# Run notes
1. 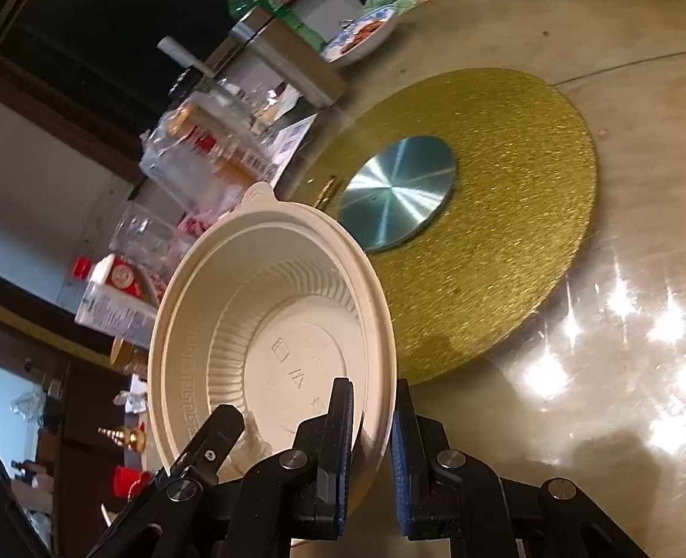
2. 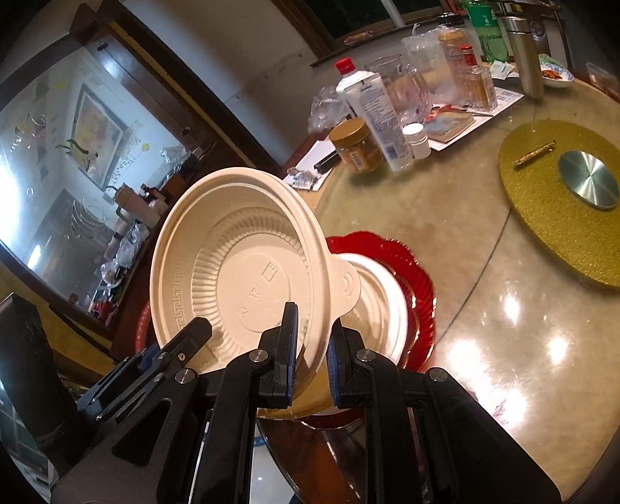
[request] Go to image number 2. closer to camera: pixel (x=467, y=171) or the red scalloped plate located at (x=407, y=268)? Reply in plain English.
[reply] The red scalloped plate located at (x=407, y=268) is in front.
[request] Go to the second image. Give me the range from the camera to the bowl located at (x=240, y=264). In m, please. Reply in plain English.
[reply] The bowl located at (x=240, y=264) sits about 0.17 metres away.
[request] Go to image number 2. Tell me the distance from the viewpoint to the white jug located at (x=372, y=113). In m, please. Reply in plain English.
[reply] Maybe 0.28 metres.
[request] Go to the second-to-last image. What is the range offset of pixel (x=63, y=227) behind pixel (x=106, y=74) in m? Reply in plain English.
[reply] Roughly 0.18 metres farther from the camera.
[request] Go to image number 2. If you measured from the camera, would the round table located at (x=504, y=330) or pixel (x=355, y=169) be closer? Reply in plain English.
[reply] The round table located at (x=504, y=330) is the nearer one.
